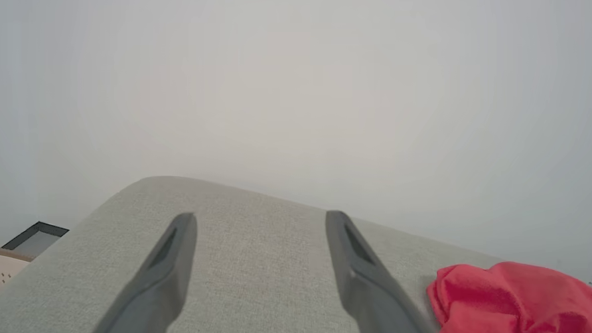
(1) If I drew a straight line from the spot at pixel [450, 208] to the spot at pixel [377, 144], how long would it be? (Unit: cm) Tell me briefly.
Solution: Roughly 22.4 cm in a straight line.
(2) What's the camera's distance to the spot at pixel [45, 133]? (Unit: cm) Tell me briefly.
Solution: 65.2 cm, roughly.
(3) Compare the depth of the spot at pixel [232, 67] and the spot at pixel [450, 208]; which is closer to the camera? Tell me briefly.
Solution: It's the spot at pixel [232, 67].
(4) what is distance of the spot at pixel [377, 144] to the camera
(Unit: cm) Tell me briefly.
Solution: The depth is 66.7 cm.
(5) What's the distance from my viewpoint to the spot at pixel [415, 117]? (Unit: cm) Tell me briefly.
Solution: Roughly 64.6 cm from the viewpoint.
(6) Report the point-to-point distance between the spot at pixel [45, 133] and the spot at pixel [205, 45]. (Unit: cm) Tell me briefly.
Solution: Just about 41.2 cm.
